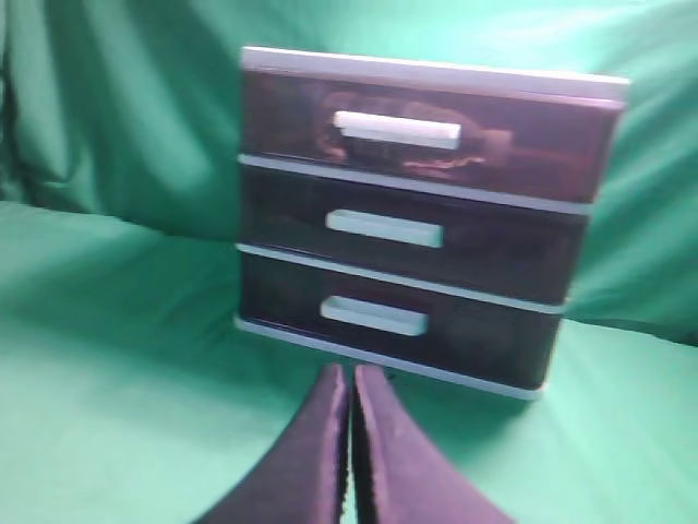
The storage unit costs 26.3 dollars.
**Estimate the distance that separates the surface at 597,429 and the drawer at 522,137. (in centimeters) Just the number.**
25.7

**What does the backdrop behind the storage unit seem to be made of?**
Draped fabric

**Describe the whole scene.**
A dark, see-through three-drawer unit with pale handles and trim stands on a green surface, with green cloth hanging behind it. The drawers are closed, and something can be seen faintly inside the top one. Two dark gripper fingers reach in from the bottom edge of the photo.

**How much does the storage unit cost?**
The storage unit costs 26.3 dollars.

**Please tell me the depth of the drawer at 522,137 as seen from the camera. (in centimeters) Just the number.**
41.8

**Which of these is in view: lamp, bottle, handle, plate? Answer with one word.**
Handle

**Would you say the surface at 329,159 or the surface at 34,155 is farther from the camera?**
surface at 34,155

